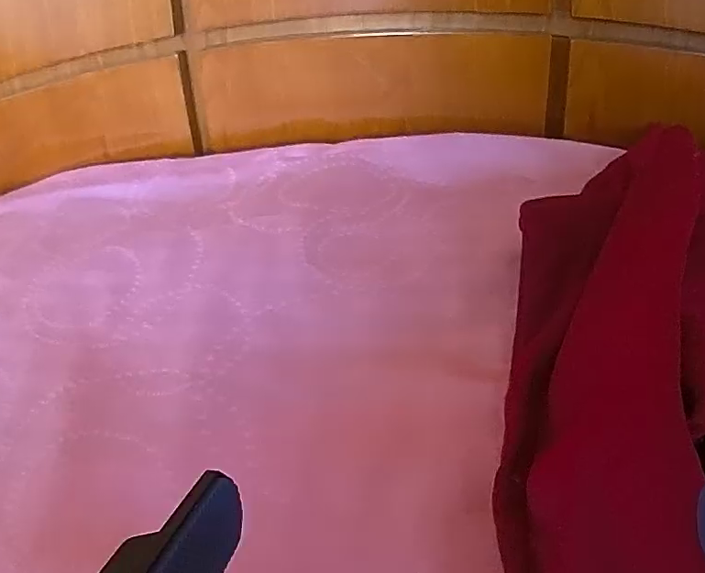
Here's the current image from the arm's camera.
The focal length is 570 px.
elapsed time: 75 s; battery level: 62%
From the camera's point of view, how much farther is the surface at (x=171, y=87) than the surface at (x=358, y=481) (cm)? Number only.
37.9

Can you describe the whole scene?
A pink cloth with a faint pattern of dotted curves covers a broad surface, with orange-brown wooden panelling behind it. A dark red piece of fabric lies in folds on the right. A dark gripper finger pokes in at the bottom left.

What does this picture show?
It shows folded dark red fabric on a pink patterned cover in front of wooden panels, with part of a gripper in view.

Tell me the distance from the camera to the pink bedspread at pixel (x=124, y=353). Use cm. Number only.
27.6

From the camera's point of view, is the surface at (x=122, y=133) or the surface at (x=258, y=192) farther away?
surface at (x=122, y=133)

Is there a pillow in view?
No, there is no pillow in view.

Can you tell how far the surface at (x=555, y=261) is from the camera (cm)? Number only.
29.5

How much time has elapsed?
75 seconds have elapsed.

